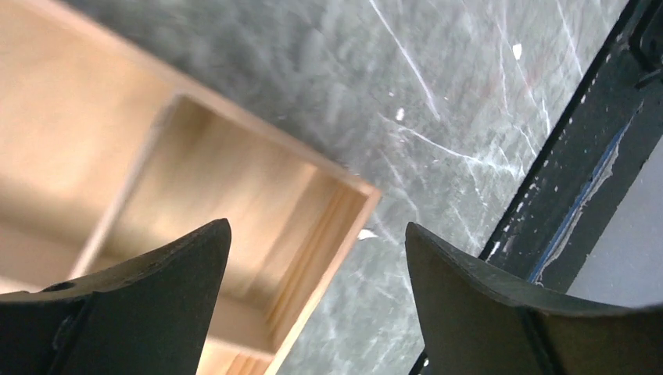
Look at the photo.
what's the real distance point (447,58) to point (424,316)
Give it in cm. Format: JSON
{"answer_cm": 18.3}
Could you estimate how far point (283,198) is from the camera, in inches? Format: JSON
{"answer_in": 8.7}
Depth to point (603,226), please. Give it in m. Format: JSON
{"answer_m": 0.327}
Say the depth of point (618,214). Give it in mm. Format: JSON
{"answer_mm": 331}
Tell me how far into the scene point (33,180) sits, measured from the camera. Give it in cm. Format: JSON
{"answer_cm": 17.4}
